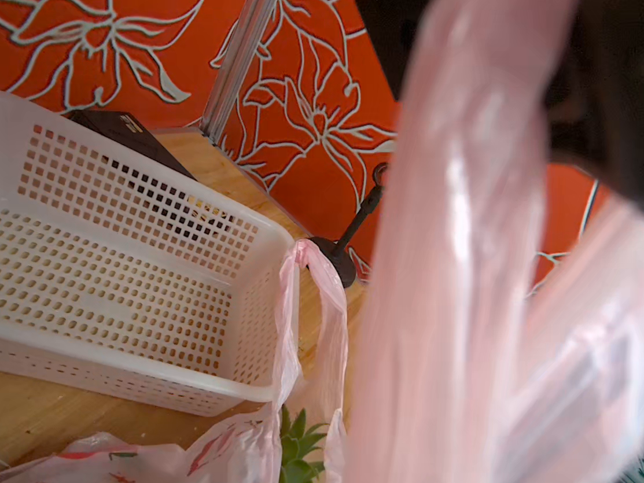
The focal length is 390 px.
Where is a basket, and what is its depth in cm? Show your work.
Position in the image: (11, 247)
Endpoints: (17, 374), (73, 122)
Apparent size = √((73 - 17)² + (374 - 122)²) = 258 px
Physical size ≈ 25.7 cm
Distance from the camera = focal length × physical size / apparent size = 390 × 25.7 / 258 = 38.8 cm
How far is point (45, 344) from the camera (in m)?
0.27
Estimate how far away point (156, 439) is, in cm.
36.7
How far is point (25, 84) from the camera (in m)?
0.50
